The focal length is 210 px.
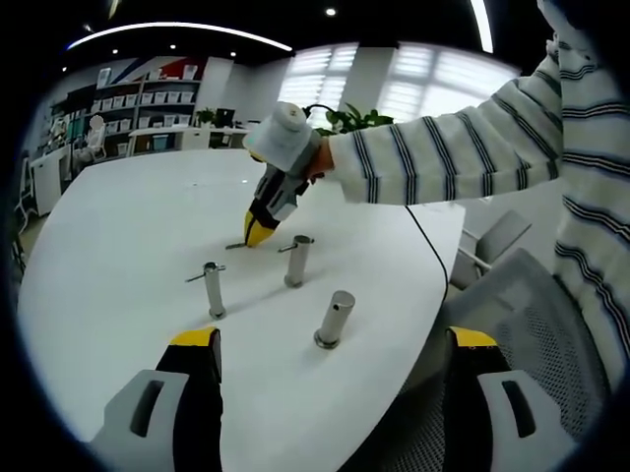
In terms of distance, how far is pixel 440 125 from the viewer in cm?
20.1

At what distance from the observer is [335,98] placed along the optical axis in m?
2.738

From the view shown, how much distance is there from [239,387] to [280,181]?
25.4cm

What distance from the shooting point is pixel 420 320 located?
0.257 metres

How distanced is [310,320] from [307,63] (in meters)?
4.396

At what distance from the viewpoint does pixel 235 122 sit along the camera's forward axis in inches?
119.74

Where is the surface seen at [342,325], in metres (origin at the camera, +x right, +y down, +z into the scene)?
(0.012, 0.078, 0.179)

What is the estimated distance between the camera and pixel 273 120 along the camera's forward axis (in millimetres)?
186

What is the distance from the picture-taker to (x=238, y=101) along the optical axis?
4.197 m

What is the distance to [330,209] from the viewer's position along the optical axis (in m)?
0.523

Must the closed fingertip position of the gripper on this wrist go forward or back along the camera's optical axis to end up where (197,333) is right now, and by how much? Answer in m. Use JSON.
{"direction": "back", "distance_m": 0.033}

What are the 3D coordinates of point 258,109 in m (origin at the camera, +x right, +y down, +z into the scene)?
(-1.661, -3.065, 3.972)

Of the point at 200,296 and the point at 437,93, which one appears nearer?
the point at 200,296

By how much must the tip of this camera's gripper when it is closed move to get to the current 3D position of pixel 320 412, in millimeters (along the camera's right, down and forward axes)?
(-11, 83, 12)

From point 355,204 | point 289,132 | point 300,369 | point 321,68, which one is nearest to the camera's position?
point 300,369

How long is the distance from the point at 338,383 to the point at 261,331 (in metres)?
0.090

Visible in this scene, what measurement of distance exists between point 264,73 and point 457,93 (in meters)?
4.359

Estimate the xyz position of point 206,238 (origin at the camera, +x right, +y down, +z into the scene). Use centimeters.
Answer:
(-19.1, -0.3, 28.3)

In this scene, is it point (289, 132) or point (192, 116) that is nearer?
point (289, 132)

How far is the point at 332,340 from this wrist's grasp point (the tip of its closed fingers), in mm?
83

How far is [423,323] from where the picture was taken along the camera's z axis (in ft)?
0.828

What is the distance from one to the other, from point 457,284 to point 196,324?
1.204 m

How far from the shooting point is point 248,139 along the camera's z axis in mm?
209

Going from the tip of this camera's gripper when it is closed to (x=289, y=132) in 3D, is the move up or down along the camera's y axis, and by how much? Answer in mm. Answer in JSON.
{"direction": "up", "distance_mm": 170}

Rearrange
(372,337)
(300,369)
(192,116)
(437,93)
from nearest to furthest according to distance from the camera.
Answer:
1. (300,369)
2. (372,337)
3. (437,93)
4. (192,116)

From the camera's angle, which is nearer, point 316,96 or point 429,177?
point 429,177

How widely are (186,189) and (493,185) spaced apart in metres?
0.602
